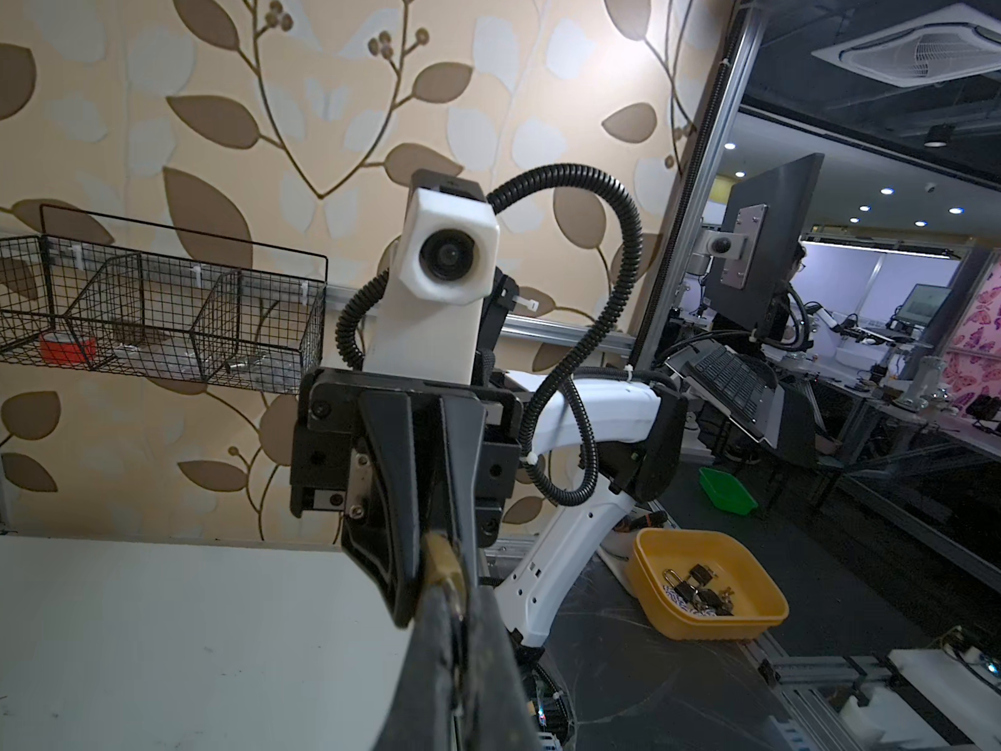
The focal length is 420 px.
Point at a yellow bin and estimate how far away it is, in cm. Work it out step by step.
Pixel: (665, 549)
Opposite edges: (630, 584), (775, 584)
Span in the image = 775 - 630 = 145 px
True span ≈ 25.3 cm
Depth = focal length · true span / span in the image = 420 · 25.3 / 145 = 73.3 cm
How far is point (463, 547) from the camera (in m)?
0.12
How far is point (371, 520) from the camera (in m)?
0.17
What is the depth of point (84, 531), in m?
0.72
